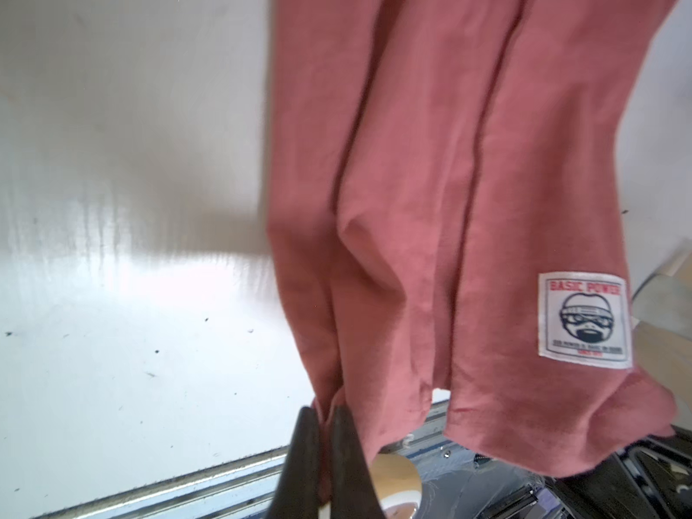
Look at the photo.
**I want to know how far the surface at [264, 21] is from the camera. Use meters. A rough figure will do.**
0.10

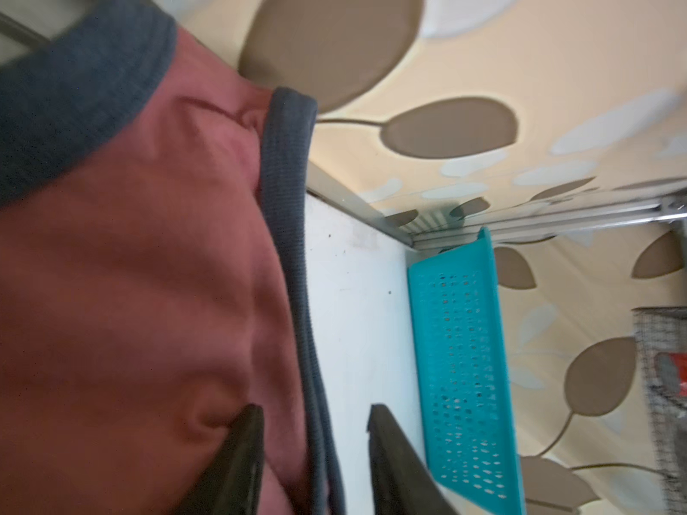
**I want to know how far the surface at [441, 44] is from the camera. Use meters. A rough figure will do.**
0.12

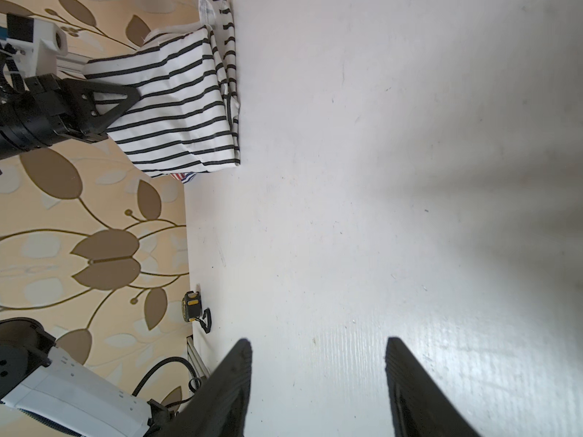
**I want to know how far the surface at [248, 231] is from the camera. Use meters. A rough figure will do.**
0.35

